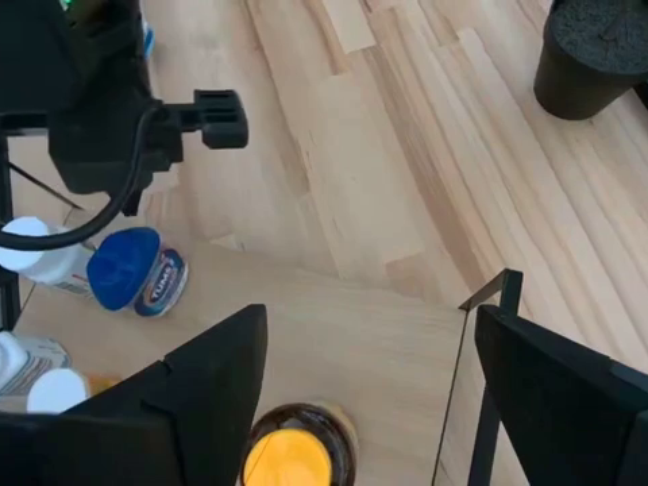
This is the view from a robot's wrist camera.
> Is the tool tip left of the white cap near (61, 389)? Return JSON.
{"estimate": false}
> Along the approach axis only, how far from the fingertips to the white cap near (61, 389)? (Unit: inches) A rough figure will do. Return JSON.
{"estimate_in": 7}
